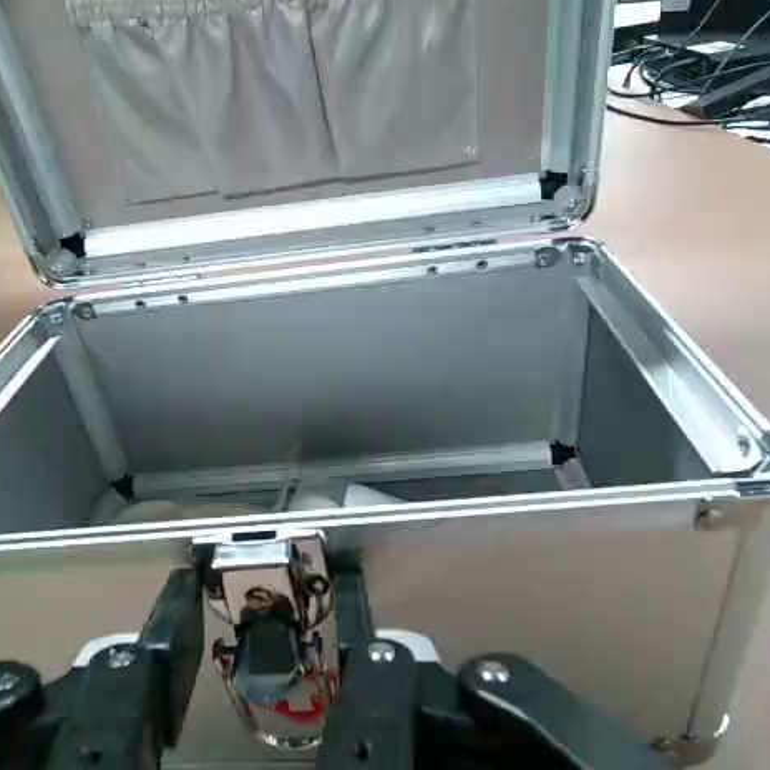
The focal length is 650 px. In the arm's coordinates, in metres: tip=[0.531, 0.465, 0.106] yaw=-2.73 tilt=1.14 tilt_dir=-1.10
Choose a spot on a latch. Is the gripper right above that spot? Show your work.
Latch: pixel (269, 648)
Going straight down, the gripper lands at: (269, 599)
Offset right in the image ≈ 0.001 m
Offset up in the image ≈ -0.013 m
Image right, in the arm's axes = (cos(yaw), sin(yaw)) = (cos(-2.73), sin(-2.73)) = (-0.916, -0.400)
Image up, in the arm's axes = (-sin(yaw), cos(yaw)) = (0.400, -0.916)
Move = offset right × image right + offset up × image up = 0.001 × (-0.916, -0.400) + (-0.013) × (0.400, -0.916) = (-0.006, 0.012) m
New position = tip + move = (0.531, 0.465) + (-0.006, 0.012) = (0.525, 0.477) m
Distance to move = √((-0.006)² + 0.012²) = 0.013 m
Lined up (within 0.02 m)? 0.013 < 0.02, so yes
